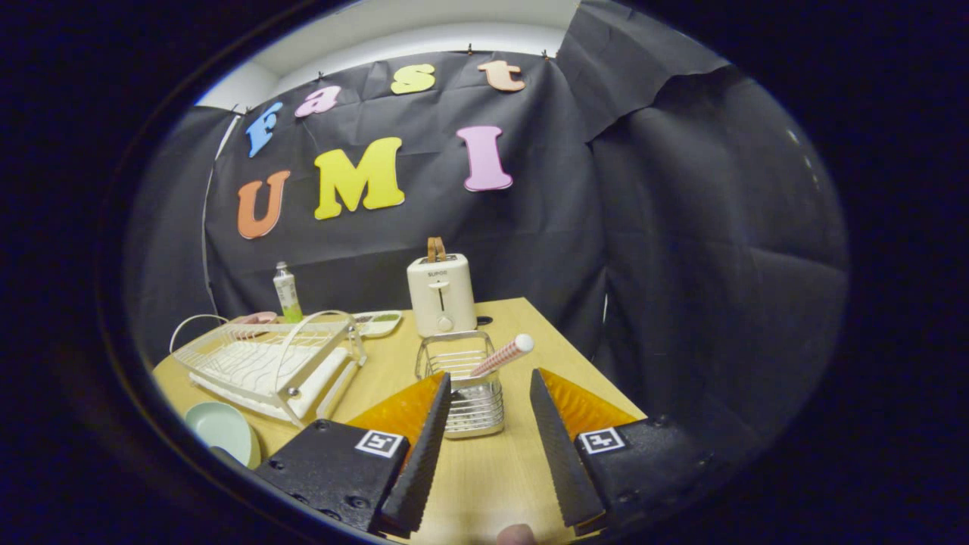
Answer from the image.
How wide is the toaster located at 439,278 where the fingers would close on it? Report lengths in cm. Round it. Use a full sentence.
The toaster located at 439,278 has a width of 12 cm.

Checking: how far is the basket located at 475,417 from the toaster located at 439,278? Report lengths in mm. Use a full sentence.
The straight-line distance between the basket located at 475,417 and the toaster located at 439,278 is 300 mm.

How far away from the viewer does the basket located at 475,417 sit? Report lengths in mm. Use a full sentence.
The distance between the lens and the basket located at 475,417 is 197 mm.

